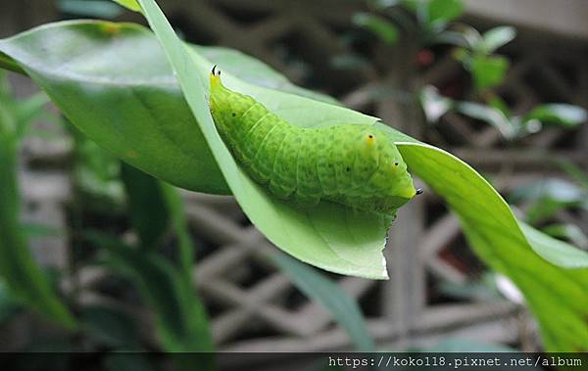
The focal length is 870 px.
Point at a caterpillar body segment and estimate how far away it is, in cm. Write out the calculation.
Location: (312, 156)
Edges: (212, 115), (414, 195)
Size in pixels = sqrt((414 - 212)^2 + (195 - 115)^2) = 217 px
Actual size: about 3.4 cm
Distance = focal length * actual size / size in pixels = 870 * 3.4 / 217 = 13.6 cm
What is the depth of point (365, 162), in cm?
13.3
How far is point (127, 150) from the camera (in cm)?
13.0
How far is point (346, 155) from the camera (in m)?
0.135
